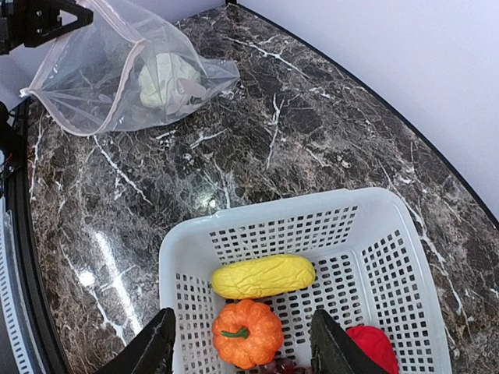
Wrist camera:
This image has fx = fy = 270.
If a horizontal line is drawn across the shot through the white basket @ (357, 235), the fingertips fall below it.
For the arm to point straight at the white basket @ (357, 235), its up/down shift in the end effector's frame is 0.10 metres down.
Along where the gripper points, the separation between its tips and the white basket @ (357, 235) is 0.19 metres.
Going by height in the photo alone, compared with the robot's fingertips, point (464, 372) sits lower.
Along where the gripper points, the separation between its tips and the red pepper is 0.07 metres.
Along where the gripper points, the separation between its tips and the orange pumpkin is 0.09 metres.
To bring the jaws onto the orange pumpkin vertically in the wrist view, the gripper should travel 0.16 metres down.
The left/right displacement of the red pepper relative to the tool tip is 0.13 metres to the right.
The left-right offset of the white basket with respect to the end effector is 0.14 metres to the right.
